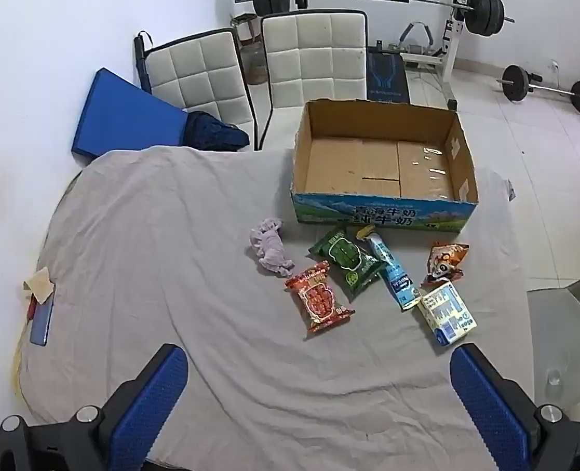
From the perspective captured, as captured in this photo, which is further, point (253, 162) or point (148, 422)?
point (253, 162)

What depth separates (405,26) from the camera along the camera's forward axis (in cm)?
173.8

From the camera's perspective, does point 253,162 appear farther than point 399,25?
No

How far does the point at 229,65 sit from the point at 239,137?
0.28m

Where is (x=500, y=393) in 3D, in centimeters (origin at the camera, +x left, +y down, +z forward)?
(-6.2, 4.8, 7.1)

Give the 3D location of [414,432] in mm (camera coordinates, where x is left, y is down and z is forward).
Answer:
(-180, 295, 381)

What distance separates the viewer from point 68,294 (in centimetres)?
55.1

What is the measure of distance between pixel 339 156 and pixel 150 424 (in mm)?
653

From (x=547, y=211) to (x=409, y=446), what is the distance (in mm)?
1659

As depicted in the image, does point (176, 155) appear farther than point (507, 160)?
No

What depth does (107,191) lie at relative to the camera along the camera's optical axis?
66.4 cm

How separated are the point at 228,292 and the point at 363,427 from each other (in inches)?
12.26

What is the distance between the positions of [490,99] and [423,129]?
5.995 ft

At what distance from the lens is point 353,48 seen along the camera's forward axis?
101.3cm

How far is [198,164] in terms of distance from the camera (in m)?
0.68

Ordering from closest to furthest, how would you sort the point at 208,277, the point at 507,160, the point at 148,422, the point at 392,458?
the point at 148,422, the point at 392,458, the point at 208,277, the point at 507,160

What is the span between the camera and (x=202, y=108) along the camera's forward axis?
1133mm

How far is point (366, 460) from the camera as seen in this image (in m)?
0.37

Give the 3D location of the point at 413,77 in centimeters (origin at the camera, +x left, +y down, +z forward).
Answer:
(-86.8, -116.4, 198.0)

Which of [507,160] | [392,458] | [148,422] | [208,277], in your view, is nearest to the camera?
[148,422]

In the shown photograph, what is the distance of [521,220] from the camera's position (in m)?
1.34

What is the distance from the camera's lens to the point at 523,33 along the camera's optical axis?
4.947ft

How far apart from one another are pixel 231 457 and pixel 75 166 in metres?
0.79
